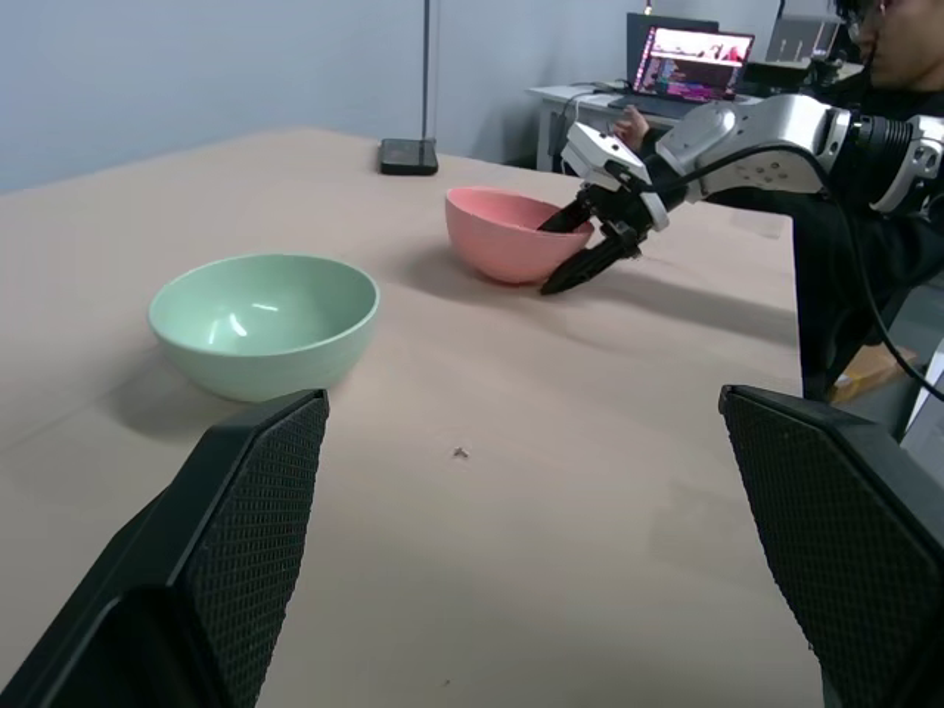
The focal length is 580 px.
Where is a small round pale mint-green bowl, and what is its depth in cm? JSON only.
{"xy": [257, 328], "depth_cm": 38.7}
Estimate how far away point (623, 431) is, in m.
0.331
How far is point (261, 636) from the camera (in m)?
0.071
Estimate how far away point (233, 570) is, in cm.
6.5
